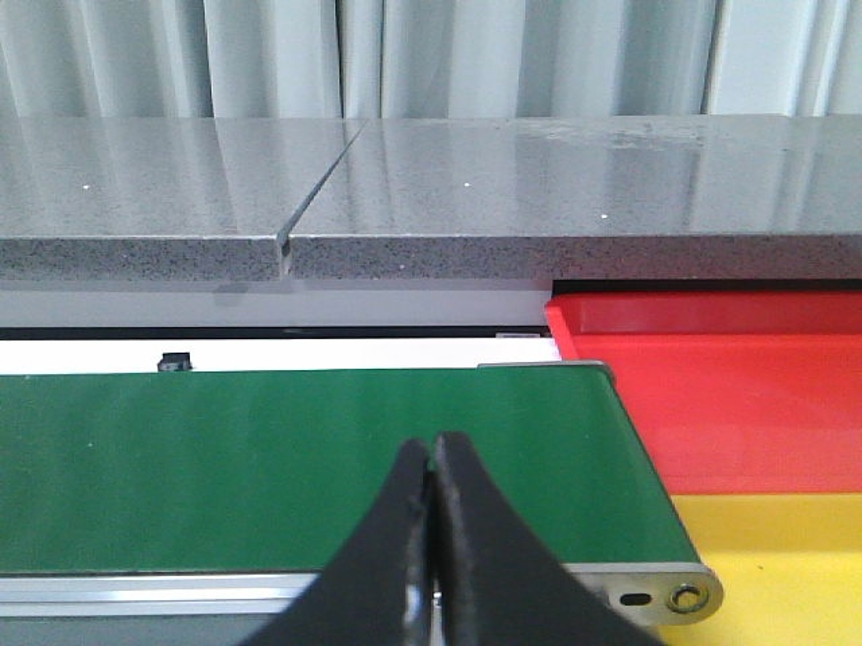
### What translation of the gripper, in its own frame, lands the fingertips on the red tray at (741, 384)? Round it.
0.23 meters to the right, 0.15 meters down and 0.33 meters forward

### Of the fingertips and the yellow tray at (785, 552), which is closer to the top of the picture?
the fingertips

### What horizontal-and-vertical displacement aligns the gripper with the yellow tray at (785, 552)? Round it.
0.18 meters to the right and 0.16 meters down

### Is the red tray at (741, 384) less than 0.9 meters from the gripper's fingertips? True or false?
true

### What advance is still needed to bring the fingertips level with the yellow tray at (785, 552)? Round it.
about 0.17 meters

